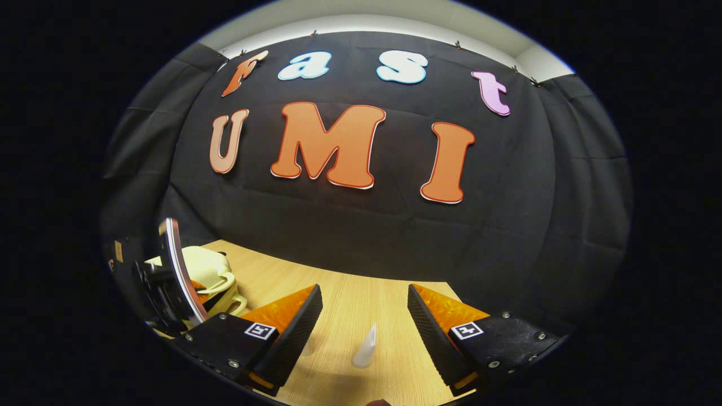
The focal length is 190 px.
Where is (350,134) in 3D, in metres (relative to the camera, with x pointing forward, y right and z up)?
(0.533, -0.041, 0.266)

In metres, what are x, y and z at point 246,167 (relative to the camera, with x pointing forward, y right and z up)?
(0.594, -0.465, 0.181)

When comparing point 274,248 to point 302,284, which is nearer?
point 302,284

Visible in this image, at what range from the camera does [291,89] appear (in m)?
0.530

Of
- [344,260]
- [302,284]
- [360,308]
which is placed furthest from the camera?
[344,260]

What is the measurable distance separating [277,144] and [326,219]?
36.1cm

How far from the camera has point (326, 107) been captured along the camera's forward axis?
21.03 inches

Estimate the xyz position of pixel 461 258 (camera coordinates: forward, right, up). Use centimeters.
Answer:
(58.1, 37.0, -21.7)

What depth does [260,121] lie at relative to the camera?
0.554 metres

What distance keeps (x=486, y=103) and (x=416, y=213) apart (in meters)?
0.588

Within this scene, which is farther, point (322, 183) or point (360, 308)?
point (322, 183)

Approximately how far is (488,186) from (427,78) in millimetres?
517

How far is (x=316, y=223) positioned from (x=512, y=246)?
2.601 ft

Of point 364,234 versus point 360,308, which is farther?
point 364,234

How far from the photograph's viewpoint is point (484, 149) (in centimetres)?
49.7

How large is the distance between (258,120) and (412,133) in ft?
1.944

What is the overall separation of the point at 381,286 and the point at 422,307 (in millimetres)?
555

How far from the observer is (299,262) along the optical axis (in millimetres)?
668

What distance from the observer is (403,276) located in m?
0.628

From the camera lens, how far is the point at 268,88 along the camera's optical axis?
1.728 ft

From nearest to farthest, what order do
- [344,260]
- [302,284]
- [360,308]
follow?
[360,308], [302,284], [344,260]

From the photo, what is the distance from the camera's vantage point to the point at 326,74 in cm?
51.4

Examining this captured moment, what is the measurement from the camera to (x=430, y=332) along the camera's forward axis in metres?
0.077
